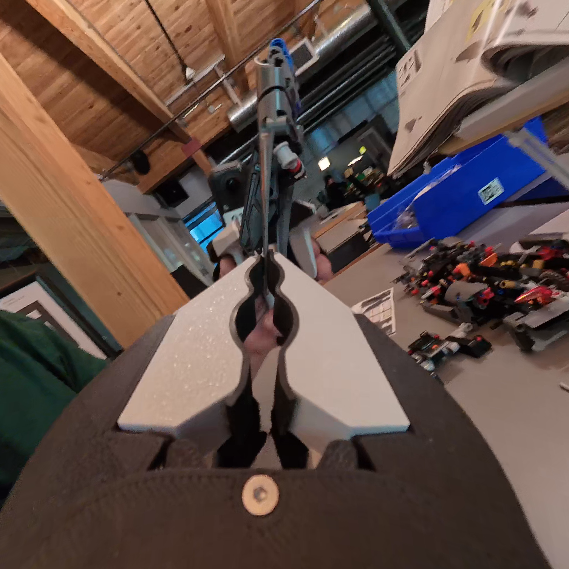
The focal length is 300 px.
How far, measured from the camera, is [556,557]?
6.13 inches

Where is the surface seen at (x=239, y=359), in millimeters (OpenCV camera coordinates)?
(-12, 19, 78)

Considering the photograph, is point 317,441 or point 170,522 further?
point 317,441

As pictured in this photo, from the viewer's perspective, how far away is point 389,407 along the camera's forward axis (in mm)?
69

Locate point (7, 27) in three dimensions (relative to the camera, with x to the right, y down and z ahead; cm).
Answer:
(-218.0, -201.4, 225.0)

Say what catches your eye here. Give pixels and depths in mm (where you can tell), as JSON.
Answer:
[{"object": "partly built car", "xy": [514, 286]}, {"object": "open manual", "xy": [514, 20], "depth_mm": 241}, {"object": "panel", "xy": [271, 165], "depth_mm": 138}, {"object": "bin", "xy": [471, 196], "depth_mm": 581}]

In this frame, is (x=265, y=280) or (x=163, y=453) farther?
(x=265, y=280)

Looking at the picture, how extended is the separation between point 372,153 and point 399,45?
81.9 centimetres

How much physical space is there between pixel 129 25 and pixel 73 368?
13.001 feet

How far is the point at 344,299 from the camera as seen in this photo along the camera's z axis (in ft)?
2.161

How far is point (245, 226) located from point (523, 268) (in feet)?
0.988

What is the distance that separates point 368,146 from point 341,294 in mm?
1406

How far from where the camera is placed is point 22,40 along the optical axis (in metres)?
2.398

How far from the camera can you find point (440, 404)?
0.232ft

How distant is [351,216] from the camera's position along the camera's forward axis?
1914 millimetres

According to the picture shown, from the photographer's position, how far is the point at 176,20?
3.293 metres

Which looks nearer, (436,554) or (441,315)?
(436,554)

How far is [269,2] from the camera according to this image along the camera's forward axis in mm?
3995
